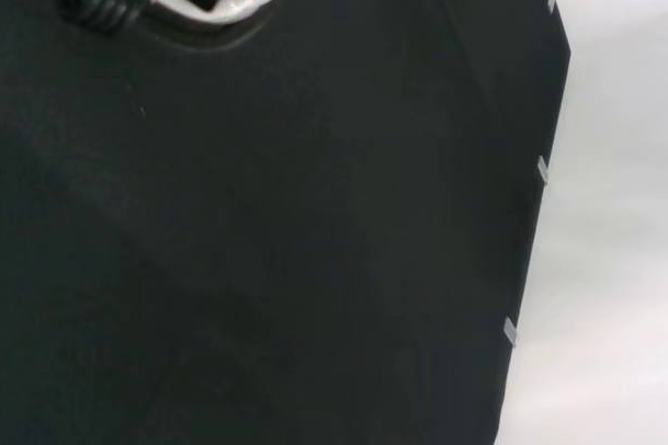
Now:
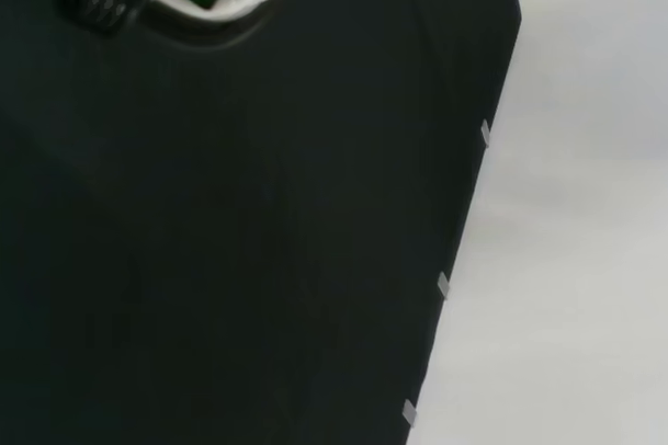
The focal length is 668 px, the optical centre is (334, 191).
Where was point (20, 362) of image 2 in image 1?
[54, 411]
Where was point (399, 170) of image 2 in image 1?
[452, 208]
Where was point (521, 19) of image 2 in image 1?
[570, 53]
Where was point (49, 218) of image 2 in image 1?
[83, 258]
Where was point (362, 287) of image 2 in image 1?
[421, 333]
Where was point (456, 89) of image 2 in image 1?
[507, 125]
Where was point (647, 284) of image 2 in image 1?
out of view
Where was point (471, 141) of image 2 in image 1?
[527, 177]
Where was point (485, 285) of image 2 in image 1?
[556, 329]
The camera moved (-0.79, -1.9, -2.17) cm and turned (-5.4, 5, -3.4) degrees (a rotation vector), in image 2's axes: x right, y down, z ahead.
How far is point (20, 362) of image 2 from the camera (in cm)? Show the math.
In image 1: (54, 411)
Lens distortion: small
Without the rotation = (54, 411) rotated by (5.4, -5, 3.4) degrees = (-20, 332)
Disparity in x = -20 − 20 = -40 px
Pixels from centre = -20 − 334 = -354 px
Depth = (focal length × move right − pixels from centre × move ahead) / disparity = (668 × (-0.79) − (-354) × (-2.17)) / (-40) = (-527.72 − 768.18) / (-40) = -1295.9 / (-40) = 32.4 cm
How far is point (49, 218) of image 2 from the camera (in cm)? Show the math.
In image 1: (83, 258)
Lens distortion: small
Without the rotation = (83, 258) rotated by (5.4, -5, 3.4) degrees = (13, 179)
Disparity in y = 179 − 218 = -39 px
Pixels from centre = 179 − 191 = -12 px
Depth = (focal length × move down − pixels from centre × move ahead) / disparity = (668 × (-1.9) − (-12) × (-2.17)) / (-39) = (-1269.2 − 26.04) / (-39) = -1295.24 / (-39) = 33.2 cm
